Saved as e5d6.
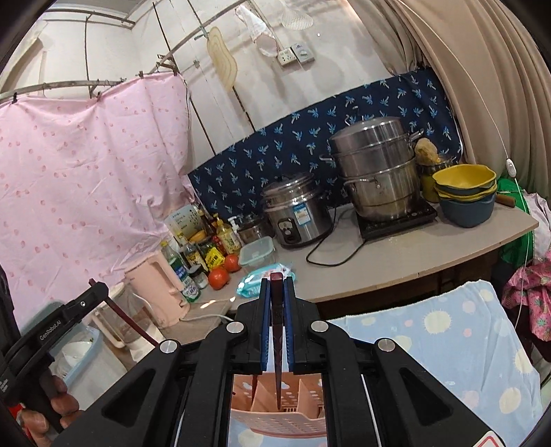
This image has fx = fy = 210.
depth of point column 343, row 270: 60.3cm
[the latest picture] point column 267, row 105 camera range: 103.9cm
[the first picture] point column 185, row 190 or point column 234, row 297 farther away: point column 185, row 190
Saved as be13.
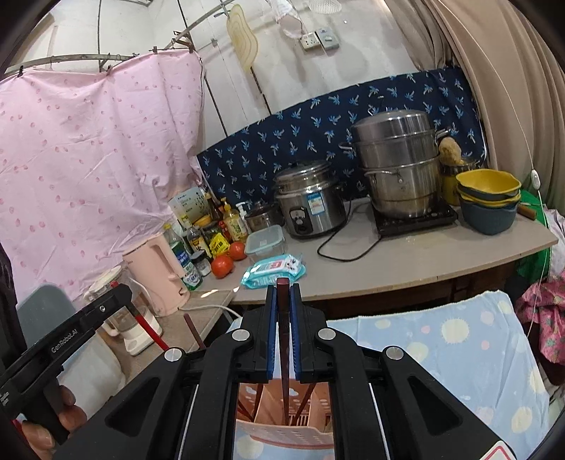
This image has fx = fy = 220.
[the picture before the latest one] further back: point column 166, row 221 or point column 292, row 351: point column 166, row 221
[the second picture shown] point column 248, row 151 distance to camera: 103.6cm
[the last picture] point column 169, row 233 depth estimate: 88.2cm
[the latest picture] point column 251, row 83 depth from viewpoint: 94.9cm
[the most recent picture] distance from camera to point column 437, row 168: 53.3cm
